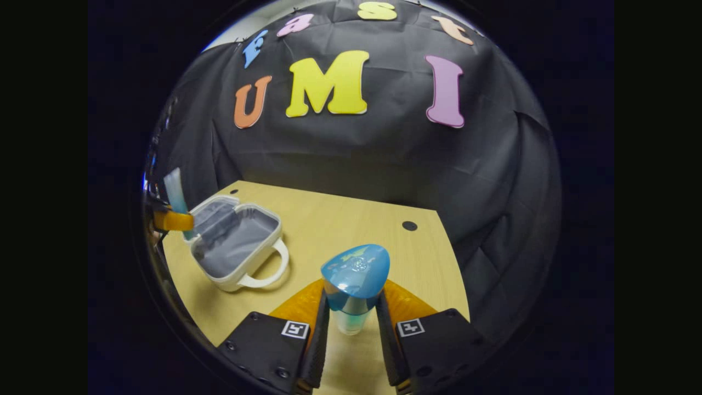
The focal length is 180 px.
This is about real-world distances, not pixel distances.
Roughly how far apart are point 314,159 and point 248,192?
0.37m

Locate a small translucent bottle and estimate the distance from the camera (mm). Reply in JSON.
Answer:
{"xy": [351, 291], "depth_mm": 90}

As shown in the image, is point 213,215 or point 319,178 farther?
point 319,178

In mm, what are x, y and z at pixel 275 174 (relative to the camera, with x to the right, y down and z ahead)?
(-336, -217, 789)

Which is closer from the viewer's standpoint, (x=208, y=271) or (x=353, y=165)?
(x=208, y=271)

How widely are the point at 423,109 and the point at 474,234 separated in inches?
29.54

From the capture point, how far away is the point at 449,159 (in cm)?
59.4

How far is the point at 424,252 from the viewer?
0.49 meters

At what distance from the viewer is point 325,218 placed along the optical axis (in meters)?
0.61

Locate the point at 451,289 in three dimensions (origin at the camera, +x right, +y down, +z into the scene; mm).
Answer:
(264, 215, 362)

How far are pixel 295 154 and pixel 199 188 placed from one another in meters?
0.65

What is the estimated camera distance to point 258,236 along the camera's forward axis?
0.46 m

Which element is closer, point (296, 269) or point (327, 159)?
point (296, 269)

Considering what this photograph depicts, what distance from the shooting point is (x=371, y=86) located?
482 mm

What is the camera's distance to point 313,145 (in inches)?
26.32

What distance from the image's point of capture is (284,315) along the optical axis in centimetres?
8.4

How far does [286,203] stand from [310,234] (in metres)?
0.24

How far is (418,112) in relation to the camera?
503 millimetres
